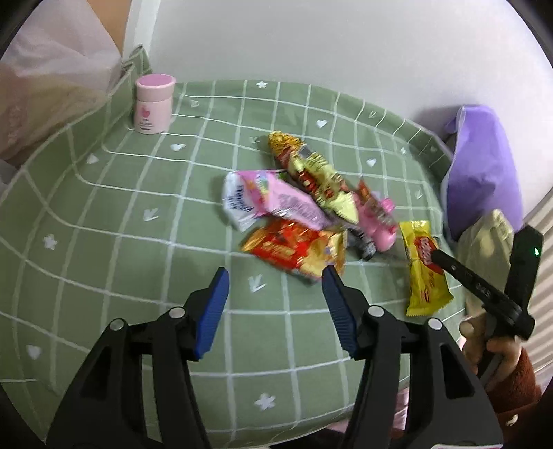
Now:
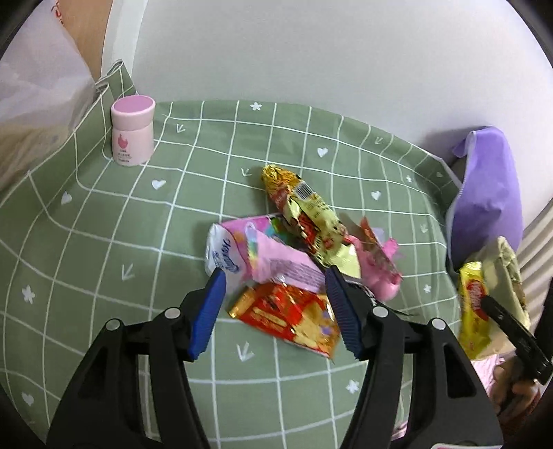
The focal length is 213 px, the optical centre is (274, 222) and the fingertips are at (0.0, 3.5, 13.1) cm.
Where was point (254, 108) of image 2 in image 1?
[260, 86]
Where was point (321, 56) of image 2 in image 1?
[318, 41]
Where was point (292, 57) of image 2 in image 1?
[292, 42]
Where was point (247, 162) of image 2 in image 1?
[255, 132]
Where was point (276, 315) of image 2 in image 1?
[284, 246]
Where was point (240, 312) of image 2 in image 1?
[251, 246]
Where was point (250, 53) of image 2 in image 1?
[255, 39]
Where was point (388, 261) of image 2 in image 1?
[385, 214]
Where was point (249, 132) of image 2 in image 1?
[256, 106]
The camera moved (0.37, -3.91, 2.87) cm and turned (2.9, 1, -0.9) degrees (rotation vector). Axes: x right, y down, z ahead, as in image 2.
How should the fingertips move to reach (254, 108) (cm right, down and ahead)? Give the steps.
Match in image 1: (260, 86)
Lens distortion: too large to triangulate
Depth ≈ 24.9 cm
Right of the camera ≈ -2.6 cm
Down from the camera ≈ -14.8 cm
Offset = (right, down, depth) - fingertips = (-2.6, -14.8, 24.9) - (0.0, 3.5, 13.1) = (-2.6, -18.3, 11.8) cm
Is that point where the fingertips would close? no
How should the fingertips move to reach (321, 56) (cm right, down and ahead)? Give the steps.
Match in image 1: (318, 41)
Lens distortion: too large to triangulate
Depth ≈ 20.6 cm
Right of the camera ≈ 6.0 cm
Down from the camera ≈ -21.3 cm
Offset = (right, down, depth) - fingertips = (6.0, -21.3, 20.6) - (0.0, 3.5, 13.1) = (6.0, -24.8, 7.5) cm
Is that point where the fingertips would close? no
